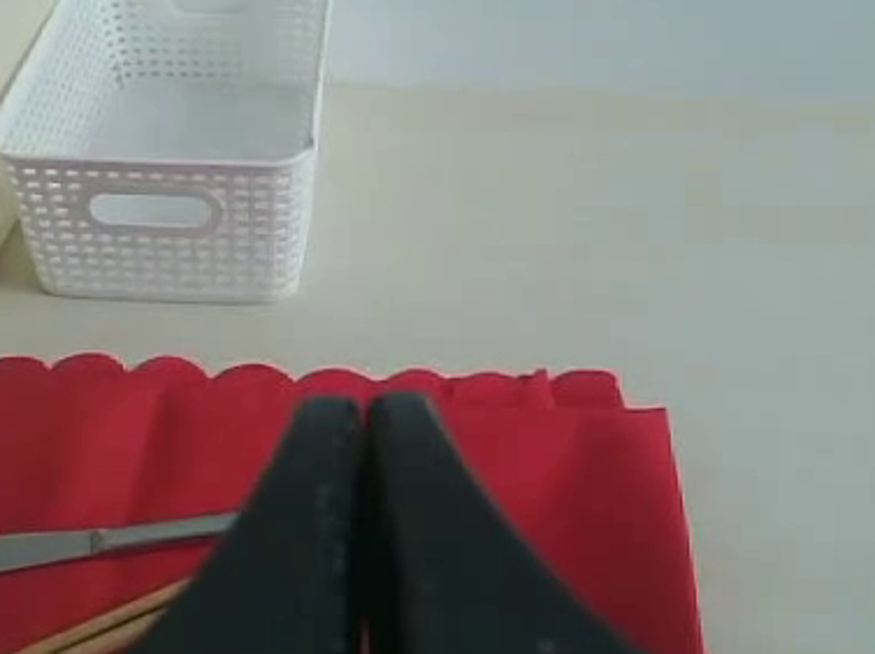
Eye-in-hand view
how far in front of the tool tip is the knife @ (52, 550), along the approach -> 25.9 cm.
